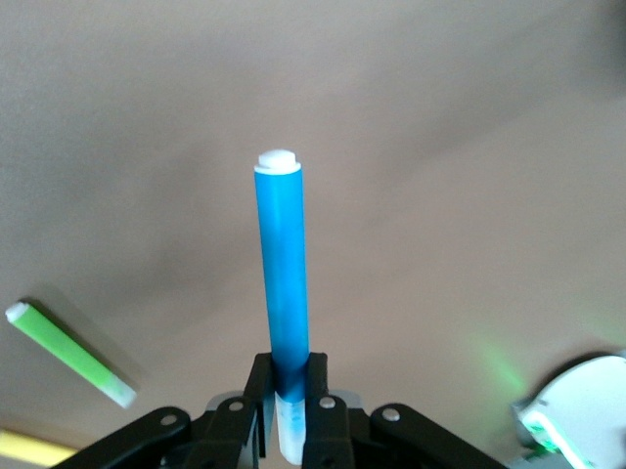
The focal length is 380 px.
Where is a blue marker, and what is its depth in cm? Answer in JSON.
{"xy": [277, 171], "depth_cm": 11.0}
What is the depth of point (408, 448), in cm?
9.7
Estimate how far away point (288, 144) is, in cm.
25.4
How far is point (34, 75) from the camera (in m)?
0.202
